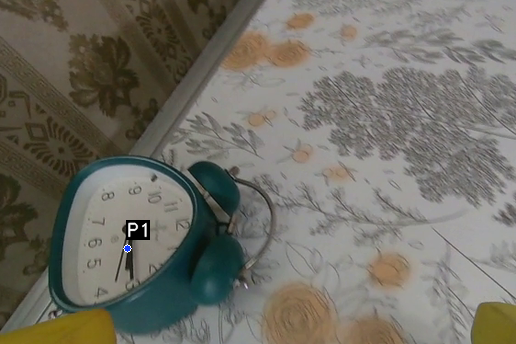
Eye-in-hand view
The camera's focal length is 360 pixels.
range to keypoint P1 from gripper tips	113 mm
